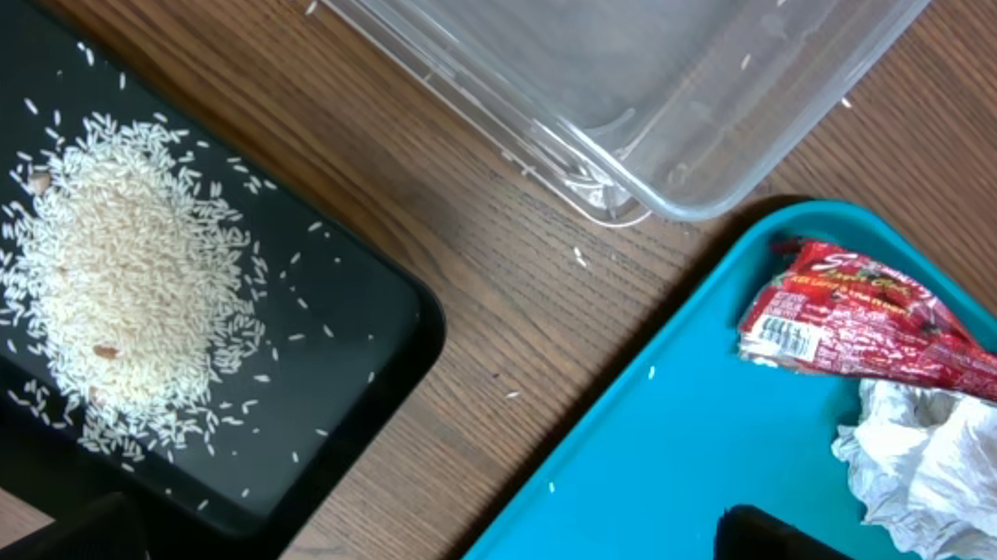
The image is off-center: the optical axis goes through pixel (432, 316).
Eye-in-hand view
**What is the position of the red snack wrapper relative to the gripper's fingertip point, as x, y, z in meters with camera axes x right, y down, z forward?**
(0.194, -0.032, 0.182)

